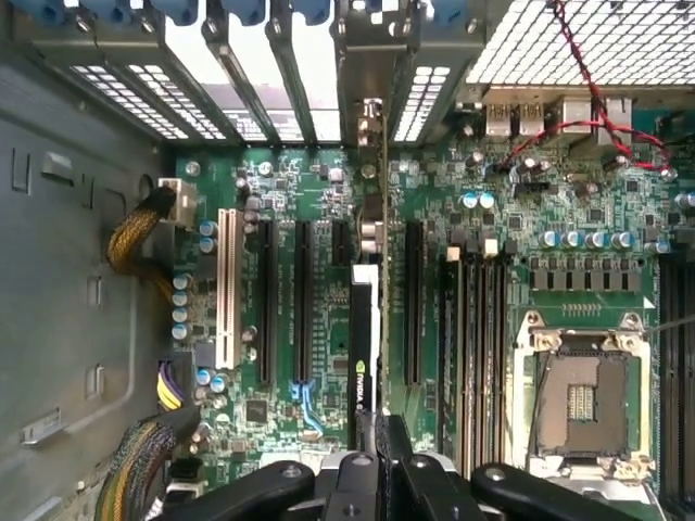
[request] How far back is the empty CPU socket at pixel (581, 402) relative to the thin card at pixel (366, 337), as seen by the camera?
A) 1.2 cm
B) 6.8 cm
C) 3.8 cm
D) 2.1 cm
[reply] B
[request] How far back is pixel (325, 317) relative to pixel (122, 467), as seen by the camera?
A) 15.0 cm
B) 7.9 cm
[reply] B
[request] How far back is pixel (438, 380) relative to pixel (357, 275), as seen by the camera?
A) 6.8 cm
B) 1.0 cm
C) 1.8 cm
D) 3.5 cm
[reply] A
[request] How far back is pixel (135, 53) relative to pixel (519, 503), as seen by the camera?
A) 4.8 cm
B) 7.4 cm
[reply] A
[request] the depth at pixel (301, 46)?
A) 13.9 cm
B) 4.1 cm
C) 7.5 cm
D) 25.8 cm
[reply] A
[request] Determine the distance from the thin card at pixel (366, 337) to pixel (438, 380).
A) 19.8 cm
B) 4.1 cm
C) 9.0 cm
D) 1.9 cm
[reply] C
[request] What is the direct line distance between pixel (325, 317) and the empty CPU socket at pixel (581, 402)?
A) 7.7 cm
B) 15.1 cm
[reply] B
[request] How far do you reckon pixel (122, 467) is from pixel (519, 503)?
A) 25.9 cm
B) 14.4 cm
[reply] B
